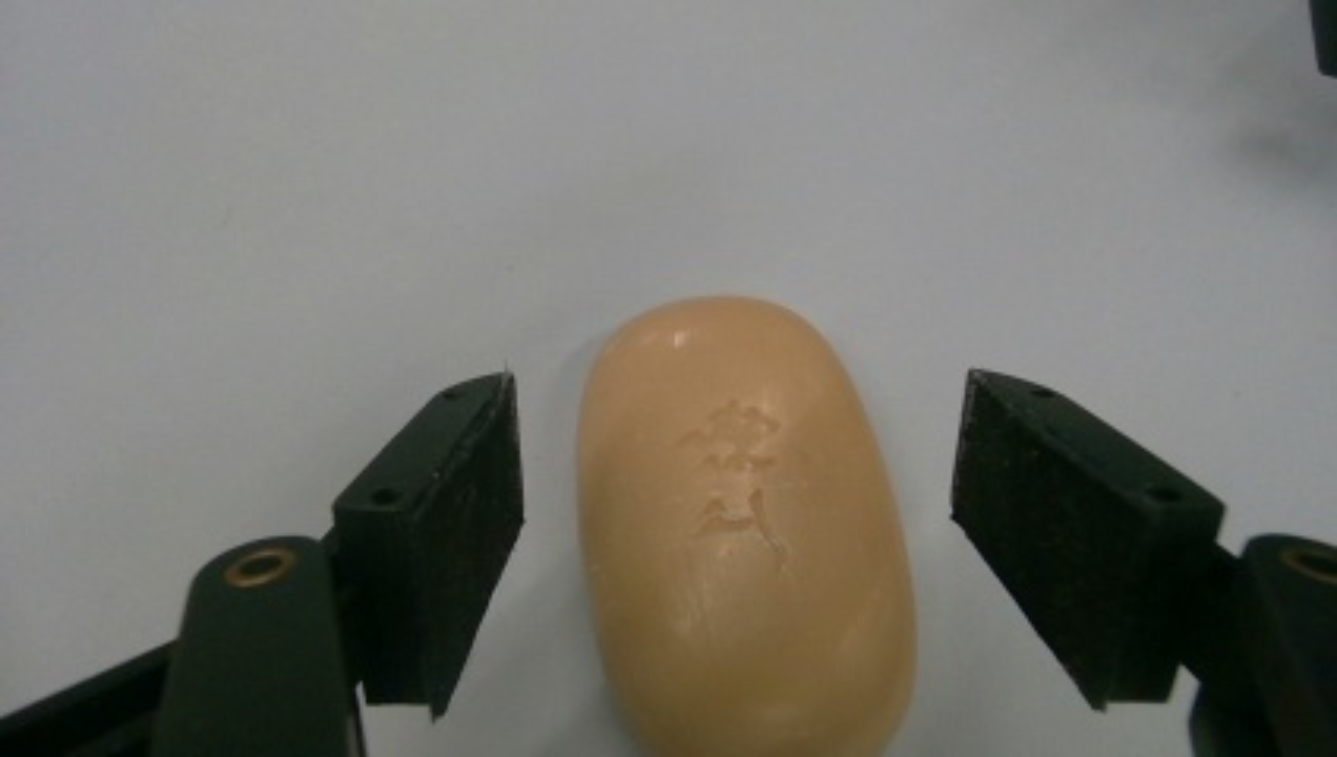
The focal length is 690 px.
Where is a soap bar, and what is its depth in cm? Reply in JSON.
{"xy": [739, 522], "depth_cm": 11.3}
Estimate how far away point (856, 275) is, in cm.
16.8
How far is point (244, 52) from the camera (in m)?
0.217
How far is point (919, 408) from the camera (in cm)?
15.0
